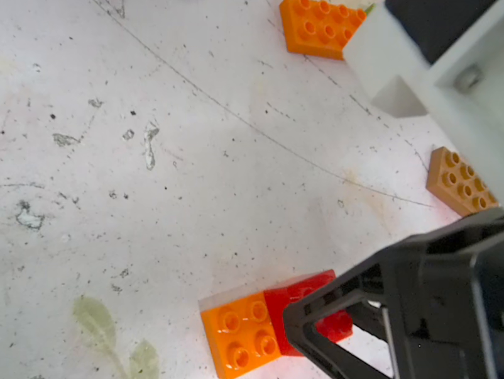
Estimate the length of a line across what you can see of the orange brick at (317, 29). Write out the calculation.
Physical size ≈ 3.5 cm
Edge pixels: (312, 54), (325, 1)
Size in the image = √((325 - 312)² + (54 - 1)²) = 55 px
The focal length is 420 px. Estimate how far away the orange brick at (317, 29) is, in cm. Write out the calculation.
Depth = focal length × physical size / size in the image = 420 × 3.5 / 55 = 26.7 cm
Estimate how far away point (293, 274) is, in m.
0.235
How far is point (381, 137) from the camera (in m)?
0.289
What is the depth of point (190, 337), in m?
0.202
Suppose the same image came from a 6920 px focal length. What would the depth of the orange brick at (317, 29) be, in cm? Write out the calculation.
Depth = focal length × physical size / size in the image = 6920 × 3.5 / 55 = 440.4 cm
